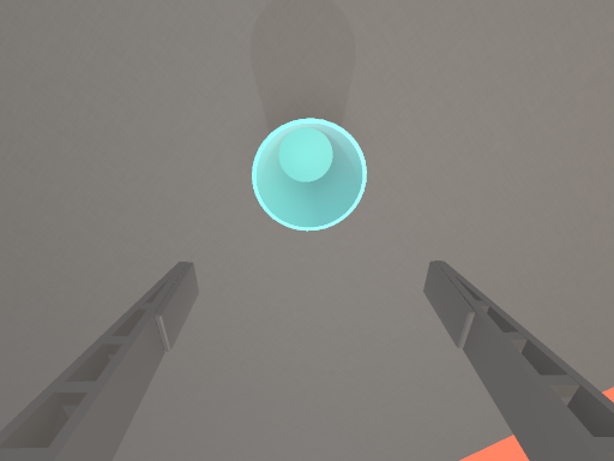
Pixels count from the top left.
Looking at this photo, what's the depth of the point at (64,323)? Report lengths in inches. 15.2 inches
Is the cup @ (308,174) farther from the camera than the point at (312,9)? yes
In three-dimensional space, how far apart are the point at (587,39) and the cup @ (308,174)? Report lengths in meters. 0.279 meters
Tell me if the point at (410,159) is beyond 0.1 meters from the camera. yes
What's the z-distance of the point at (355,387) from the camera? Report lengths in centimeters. 46.5 centimeters
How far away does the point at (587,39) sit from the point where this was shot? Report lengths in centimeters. 26.4 centimeters
